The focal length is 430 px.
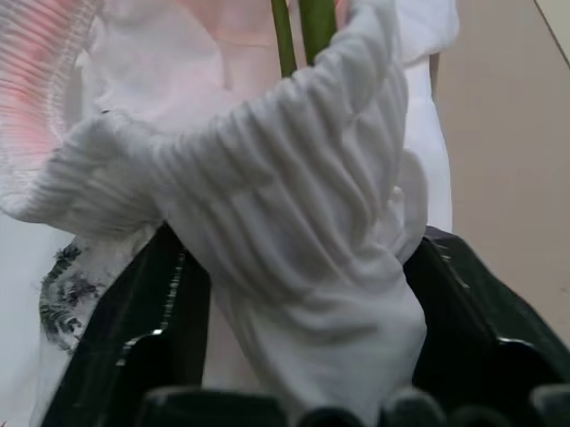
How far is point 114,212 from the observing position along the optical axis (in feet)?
0.259

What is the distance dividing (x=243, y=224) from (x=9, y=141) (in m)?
0.075

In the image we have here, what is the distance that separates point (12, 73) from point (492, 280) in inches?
4.85

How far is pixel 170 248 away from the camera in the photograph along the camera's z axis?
0.067 metres

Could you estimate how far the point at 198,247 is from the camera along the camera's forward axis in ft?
0.213

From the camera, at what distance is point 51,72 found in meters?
0.115

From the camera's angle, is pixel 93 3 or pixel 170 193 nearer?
pixel 170 193

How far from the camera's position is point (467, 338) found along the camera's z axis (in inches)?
2.51

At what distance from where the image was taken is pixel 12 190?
8.7 cm

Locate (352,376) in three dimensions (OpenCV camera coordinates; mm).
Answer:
(10, 24, 64)

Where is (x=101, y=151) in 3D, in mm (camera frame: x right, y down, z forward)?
(-30, -10, 68)

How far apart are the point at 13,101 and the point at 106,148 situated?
63 millimetres

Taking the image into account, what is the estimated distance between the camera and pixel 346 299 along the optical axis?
0.064 metres

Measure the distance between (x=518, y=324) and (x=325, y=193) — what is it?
3.3 cm

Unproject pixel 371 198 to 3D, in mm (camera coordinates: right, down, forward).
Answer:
(13, -2, 64)

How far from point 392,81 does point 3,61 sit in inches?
4.15

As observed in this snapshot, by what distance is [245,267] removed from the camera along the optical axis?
0.209 ft

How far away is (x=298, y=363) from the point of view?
6.6 centimetres

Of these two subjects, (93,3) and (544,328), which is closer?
(544,328)

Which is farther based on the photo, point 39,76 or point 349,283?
point 39,76

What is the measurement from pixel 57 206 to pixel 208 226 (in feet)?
0.123
